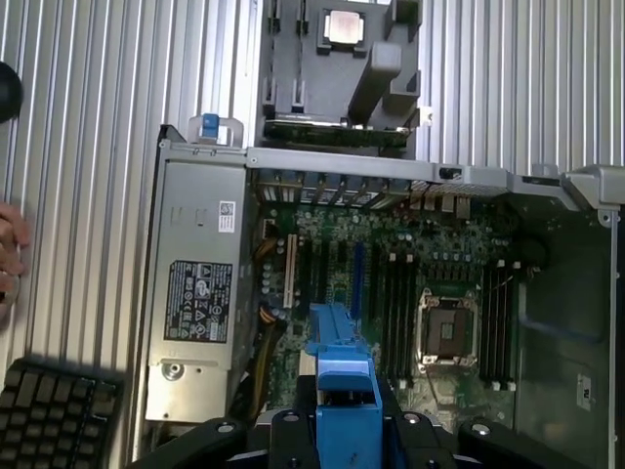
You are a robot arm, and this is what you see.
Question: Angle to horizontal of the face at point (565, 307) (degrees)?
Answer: 87°

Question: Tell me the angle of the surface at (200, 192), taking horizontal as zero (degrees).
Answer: 2°

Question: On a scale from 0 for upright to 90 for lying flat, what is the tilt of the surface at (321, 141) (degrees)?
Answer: 3°

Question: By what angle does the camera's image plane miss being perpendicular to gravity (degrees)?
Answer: 6°

